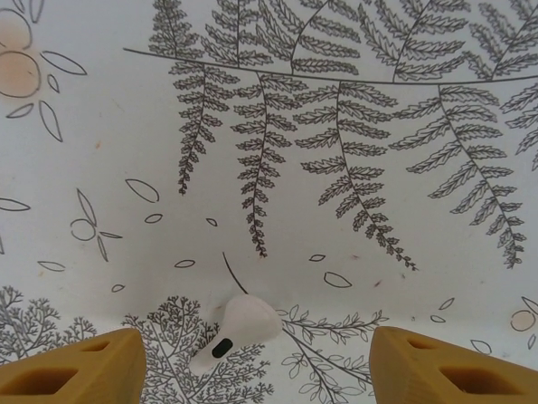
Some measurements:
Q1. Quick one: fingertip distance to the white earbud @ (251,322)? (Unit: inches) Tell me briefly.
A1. Close to 0.5 inches.

